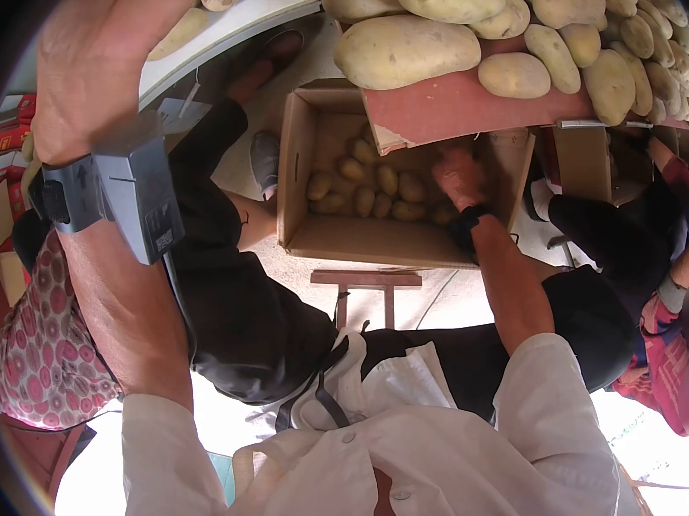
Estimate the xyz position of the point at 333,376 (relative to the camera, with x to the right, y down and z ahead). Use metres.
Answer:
(-0.018, 0.167, 0.349)

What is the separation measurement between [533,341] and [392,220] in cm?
44.8

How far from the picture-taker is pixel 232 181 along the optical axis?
0.64m

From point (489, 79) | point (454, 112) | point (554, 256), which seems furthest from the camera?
point (554, 256)

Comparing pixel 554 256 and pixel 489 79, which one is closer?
pixel 489 79

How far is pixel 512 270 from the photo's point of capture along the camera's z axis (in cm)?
31.0

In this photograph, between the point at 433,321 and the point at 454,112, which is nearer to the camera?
the point at 454,112

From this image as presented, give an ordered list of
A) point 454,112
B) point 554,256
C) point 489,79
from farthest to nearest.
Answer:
point 554,256, point 454,112, point 489,79

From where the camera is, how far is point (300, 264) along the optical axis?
0.73m

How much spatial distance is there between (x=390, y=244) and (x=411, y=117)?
0.33 metres

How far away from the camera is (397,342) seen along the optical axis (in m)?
0.40

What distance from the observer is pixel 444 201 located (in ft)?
1.87

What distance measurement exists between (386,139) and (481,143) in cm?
42.9

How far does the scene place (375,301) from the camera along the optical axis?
2.529 feet

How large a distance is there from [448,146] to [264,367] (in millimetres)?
480

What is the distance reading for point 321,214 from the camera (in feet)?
2.03

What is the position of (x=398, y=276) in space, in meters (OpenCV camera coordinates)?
(0.147, 0.050, 0.710)

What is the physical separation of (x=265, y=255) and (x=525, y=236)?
78.7cm

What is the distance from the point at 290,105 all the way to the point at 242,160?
0.33 meters

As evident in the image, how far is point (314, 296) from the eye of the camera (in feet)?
2.55

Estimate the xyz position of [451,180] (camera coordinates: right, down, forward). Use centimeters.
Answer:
(18.4, -13.7, 42.1)

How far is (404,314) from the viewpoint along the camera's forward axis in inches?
31.36
